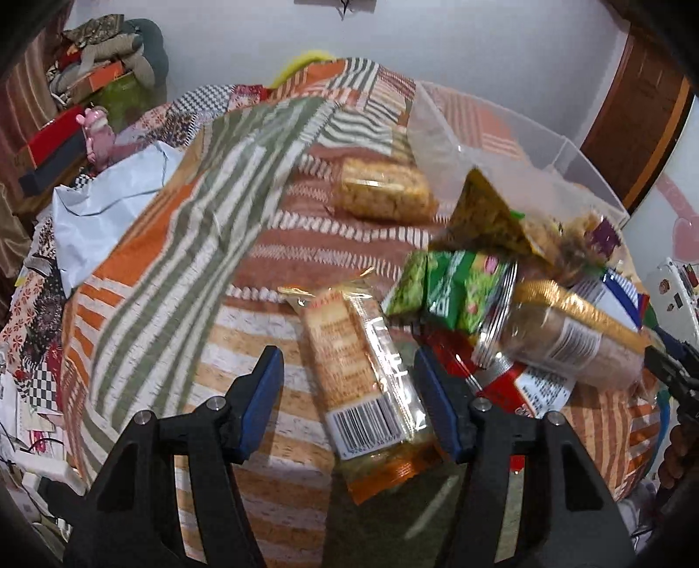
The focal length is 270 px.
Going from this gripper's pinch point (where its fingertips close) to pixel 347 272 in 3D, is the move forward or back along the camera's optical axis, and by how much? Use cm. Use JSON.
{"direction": "forward", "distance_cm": 3.1}

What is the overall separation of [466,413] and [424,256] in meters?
0.10

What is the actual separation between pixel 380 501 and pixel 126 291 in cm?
22.7

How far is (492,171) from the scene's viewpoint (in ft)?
0.55

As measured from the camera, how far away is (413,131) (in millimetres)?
261

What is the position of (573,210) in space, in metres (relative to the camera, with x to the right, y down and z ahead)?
(0.219, -0.071, 0.189)

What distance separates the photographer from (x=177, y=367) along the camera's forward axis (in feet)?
0.40

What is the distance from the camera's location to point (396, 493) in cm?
9.0

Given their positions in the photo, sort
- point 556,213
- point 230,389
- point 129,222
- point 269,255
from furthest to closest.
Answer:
point 129,222, point 556,213, point 269,255, point 230,389

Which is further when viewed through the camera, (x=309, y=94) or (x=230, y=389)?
(x=309, y=94)

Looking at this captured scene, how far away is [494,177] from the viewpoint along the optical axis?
17.1 cm

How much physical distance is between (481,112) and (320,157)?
0.21 m

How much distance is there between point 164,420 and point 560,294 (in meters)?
0.16

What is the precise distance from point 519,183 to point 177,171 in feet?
1.49

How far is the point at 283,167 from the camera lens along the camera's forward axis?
0.706 feet

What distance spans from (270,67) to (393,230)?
147.9 centimetres

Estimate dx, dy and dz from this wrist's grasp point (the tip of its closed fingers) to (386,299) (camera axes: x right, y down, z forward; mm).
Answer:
(20, -26, 15)

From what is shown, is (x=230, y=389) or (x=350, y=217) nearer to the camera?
(x=230, y=389)

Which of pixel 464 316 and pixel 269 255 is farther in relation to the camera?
pixel 269 255

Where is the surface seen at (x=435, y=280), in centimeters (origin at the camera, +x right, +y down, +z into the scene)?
(4.3, -0.1, 13.1)

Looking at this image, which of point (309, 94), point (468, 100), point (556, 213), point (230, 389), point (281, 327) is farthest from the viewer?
point (309, 94)

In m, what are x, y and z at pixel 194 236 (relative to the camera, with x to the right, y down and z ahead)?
(-0.134, -0.040, 0.200)

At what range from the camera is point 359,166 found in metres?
0.20

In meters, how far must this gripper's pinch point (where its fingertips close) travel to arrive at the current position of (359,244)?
0.08

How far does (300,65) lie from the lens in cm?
107.2

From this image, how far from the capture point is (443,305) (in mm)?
122

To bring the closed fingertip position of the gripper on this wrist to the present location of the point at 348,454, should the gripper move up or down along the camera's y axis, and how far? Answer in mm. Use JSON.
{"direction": "down", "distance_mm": 29}
